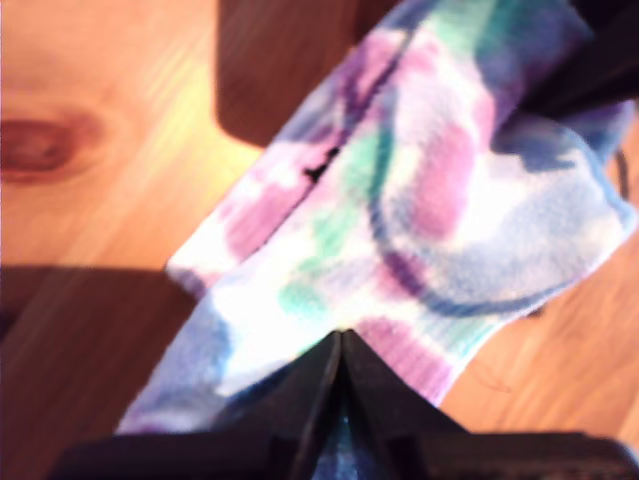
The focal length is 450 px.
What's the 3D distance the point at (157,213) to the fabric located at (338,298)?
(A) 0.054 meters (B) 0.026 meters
A
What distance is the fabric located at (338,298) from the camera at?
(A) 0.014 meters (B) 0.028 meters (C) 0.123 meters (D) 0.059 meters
C
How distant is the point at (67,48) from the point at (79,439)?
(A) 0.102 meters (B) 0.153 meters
A
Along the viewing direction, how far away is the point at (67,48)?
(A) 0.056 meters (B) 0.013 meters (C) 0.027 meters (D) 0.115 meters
D
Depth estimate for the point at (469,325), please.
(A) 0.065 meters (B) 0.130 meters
B
